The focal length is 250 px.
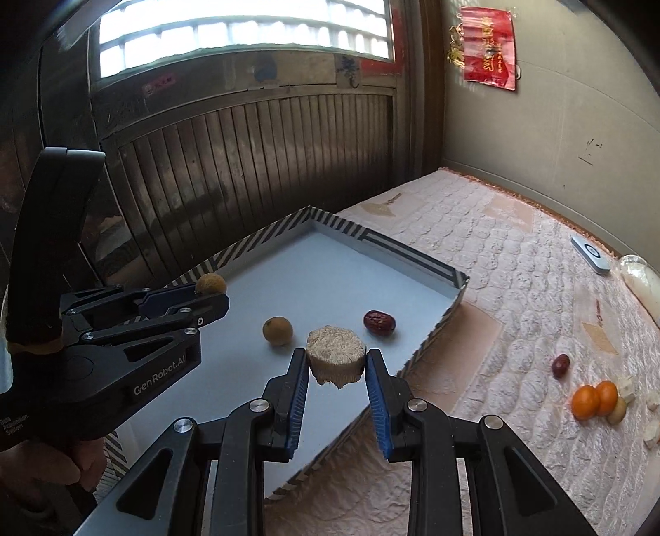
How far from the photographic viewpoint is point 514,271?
268mm

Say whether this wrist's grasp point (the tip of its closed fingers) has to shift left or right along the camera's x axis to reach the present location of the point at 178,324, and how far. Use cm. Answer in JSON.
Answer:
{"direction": "left", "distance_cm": 8.3}

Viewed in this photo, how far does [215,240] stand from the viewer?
379 mm

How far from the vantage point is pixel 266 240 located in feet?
0.991

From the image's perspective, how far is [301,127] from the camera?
1.270 ft

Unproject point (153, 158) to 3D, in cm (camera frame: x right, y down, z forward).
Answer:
(-23.8, -18.0, 24.1)

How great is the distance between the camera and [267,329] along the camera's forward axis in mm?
203

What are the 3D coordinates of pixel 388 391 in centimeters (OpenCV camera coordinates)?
(2.0, 3.5, 8.4)

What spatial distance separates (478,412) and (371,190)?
1.905 feet

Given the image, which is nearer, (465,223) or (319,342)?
(319,342)

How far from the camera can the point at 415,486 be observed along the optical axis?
0.049 m

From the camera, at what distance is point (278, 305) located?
249 millimetres

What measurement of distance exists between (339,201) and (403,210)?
0.210 m

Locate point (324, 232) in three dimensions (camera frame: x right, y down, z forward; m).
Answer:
(-0.009, -0.080, 0.331)

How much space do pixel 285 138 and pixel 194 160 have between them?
0.166 m

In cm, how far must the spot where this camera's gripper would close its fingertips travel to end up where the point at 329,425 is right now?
6.6

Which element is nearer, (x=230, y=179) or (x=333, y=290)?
(x=333, y=290)

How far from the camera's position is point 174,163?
268 mm

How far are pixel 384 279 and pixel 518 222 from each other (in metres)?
0.321

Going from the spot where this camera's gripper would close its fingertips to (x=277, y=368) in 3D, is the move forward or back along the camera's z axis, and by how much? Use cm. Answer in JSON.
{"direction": "forward", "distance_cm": 6.9}

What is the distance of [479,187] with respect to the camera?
47.4cm

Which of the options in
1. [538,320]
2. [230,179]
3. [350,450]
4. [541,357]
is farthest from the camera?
[230,179]

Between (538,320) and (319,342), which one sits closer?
(319,342)

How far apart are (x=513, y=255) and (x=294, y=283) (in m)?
0.302

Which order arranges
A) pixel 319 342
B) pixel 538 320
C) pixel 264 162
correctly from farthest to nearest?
1. pixel 264 162
2. pixel 538 320
3. pixel 319 342

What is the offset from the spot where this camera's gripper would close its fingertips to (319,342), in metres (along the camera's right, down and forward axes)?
(-0.007, -0.012, -0.007)

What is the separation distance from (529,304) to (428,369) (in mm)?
159
